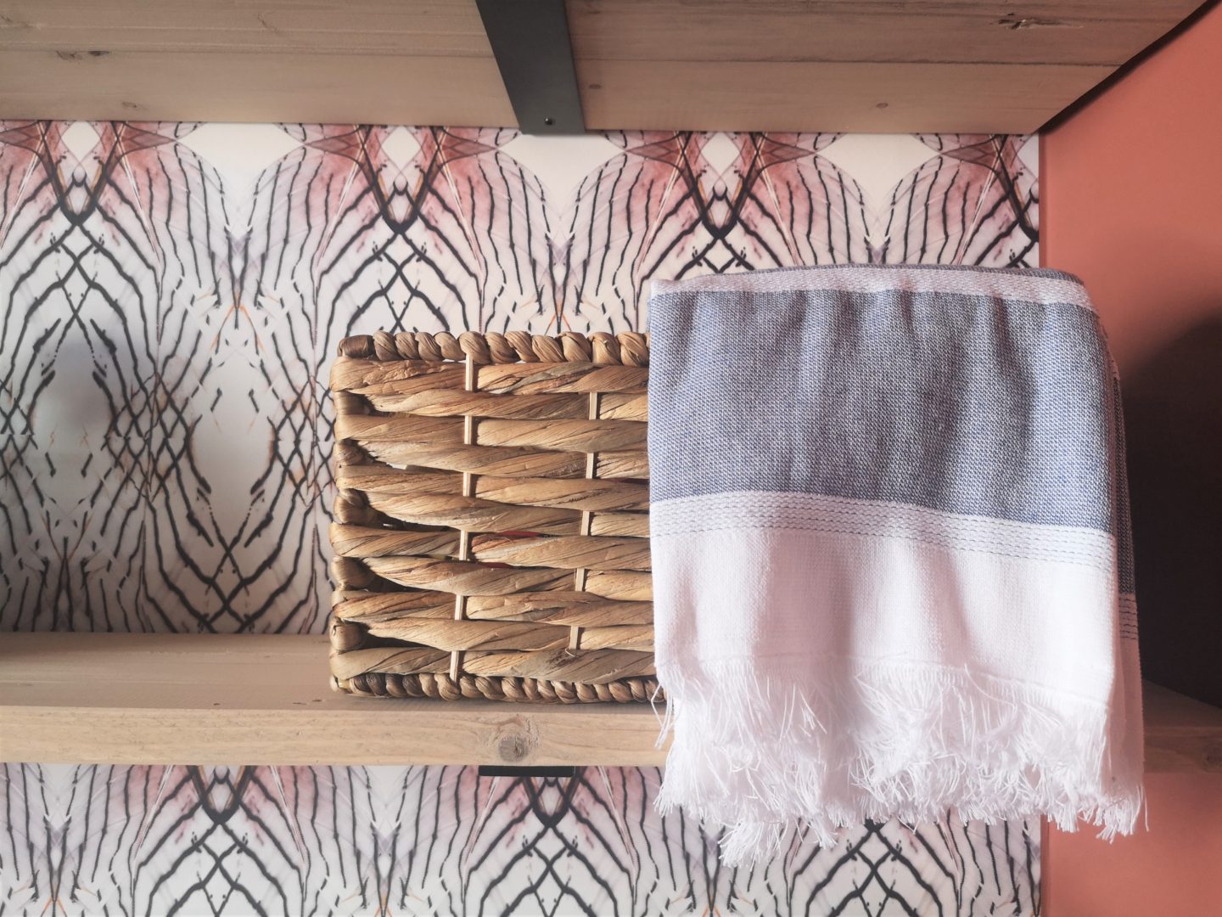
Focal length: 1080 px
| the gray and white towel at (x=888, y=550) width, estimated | 0.27 m |
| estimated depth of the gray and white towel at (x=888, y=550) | 0.62 m |
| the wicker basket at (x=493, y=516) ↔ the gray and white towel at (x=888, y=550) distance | 0.24 m |
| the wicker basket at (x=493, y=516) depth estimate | 0.66 m |
